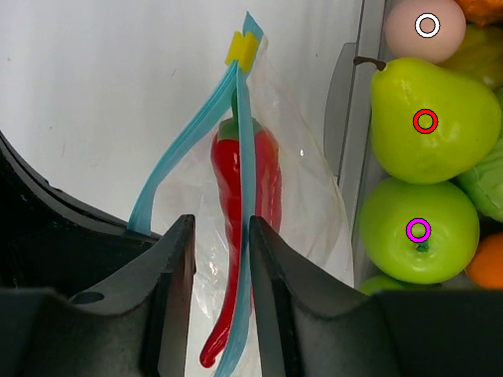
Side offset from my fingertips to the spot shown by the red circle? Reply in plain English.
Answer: 4.6 inches to the right.
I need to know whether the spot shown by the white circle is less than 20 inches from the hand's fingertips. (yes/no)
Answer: yes
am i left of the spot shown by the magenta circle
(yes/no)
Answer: yes
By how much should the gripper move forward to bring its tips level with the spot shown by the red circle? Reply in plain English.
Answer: Around 3.3 inches to go.
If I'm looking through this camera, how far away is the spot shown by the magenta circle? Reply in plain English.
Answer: It's roughly 10.0 inches from the lens.
